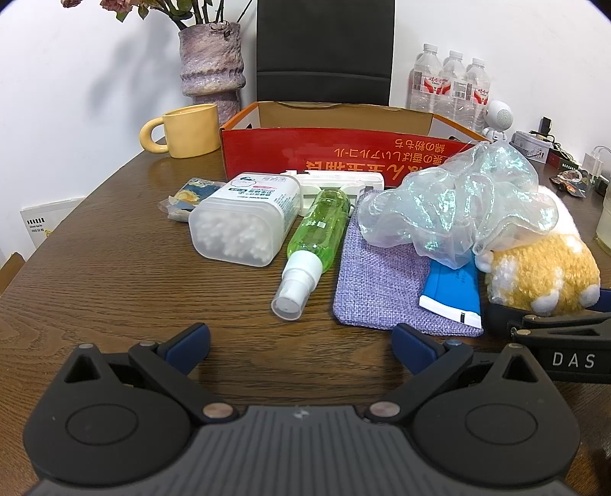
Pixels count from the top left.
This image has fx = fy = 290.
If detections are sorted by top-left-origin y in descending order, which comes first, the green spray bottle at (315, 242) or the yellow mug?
the green spray bottle
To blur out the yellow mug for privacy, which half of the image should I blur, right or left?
left
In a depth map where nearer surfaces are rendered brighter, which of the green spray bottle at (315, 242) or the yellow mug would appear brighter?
the green spray bottle
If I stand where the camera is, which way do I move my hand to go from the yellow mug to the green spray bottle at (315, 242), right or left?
right
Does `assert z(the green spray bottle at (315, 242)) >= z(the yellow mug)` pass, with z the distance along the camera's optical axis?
no
